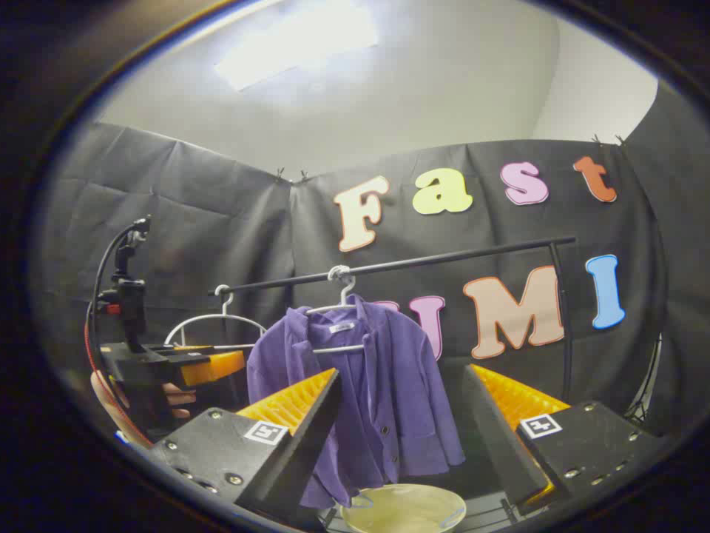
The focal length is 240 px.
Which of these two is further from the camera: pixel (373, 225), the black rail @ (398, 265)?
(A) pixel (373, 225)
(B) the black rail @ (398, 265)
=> A
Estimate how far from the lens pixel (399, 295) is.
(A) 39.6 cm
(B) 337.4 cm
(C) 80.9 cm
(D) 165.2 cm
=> C
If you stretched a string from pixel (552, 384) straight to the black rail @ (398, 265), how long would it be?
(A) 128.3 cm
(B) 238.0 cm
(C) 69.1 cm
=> C
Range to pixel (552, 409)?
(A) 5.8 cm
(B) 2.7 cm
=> A
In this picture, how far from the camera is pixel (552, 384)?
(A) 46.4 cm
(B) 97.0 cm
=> A
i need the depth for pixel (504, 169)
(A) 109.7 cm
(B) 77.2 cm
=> B
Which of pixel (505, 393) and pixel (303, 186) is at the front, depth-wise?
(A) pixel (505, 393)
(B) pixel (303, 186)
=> A
